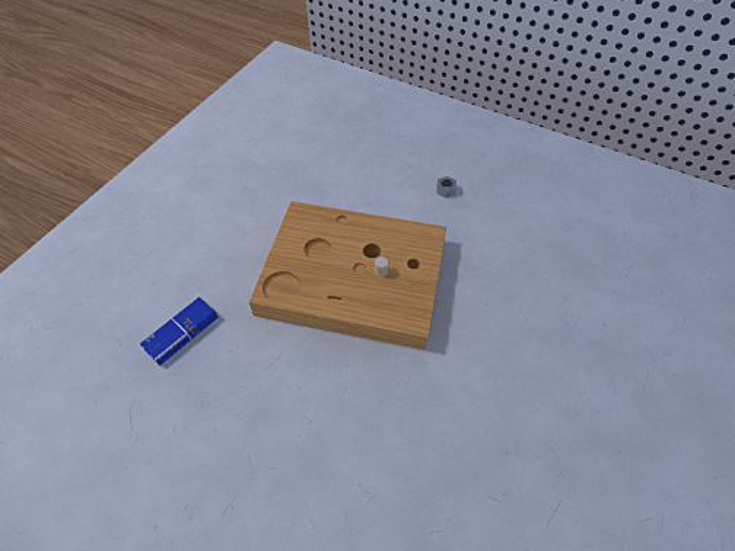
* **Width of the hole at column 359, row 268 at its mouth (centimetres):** 1.5
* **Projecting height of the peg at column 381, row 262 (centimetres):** 1.9
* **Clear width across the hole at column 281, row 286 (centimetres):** 4.3
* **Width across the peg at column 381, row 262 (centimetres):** 1.5
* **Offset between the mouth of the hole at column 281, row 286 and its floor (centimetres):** 0.6
